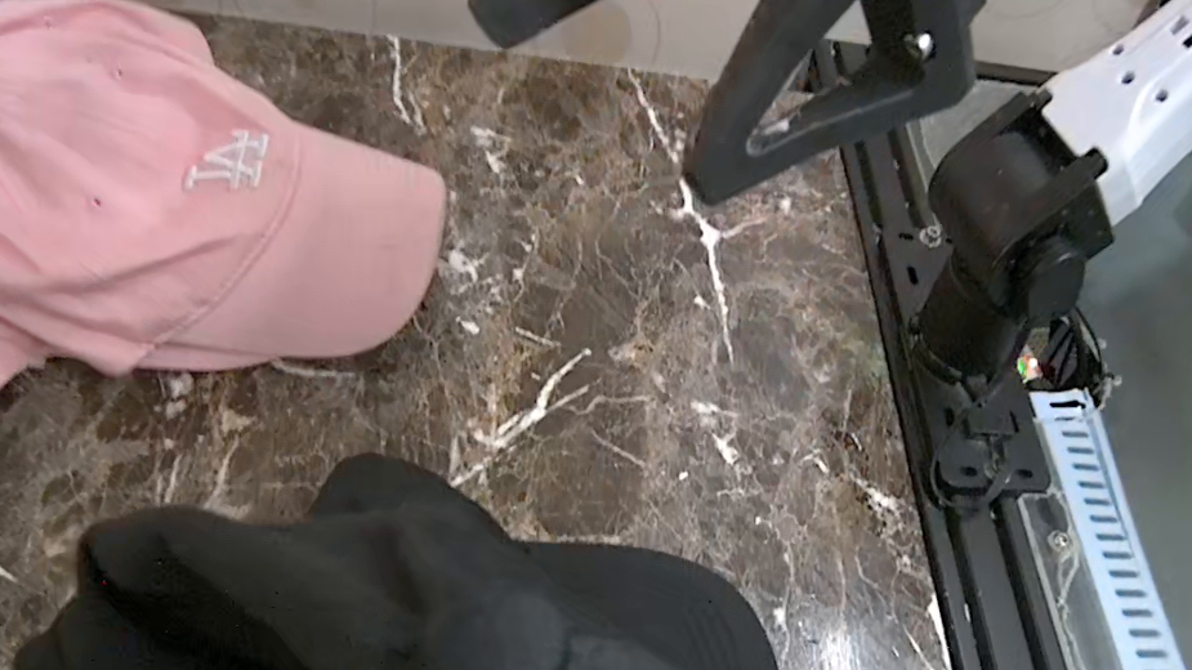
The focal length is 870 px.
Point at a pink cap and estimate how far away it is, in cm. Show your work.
Pixel: (111, 211)
Opposite edges: (131, 3), (170, 367)
Size in pixels = sqrt((170 - 131)^2 + (367 - 3)^2) = 366 px
Physical size ≈ 18.5 cm
Distance from the camera = focal length * physical size / size in pixels = 870 * 18.5 / 366 = 44.0 cm
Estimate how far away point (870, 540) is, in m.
0.469
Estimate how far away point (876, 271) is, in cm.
58.3
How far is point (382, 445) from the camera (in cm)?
44.5
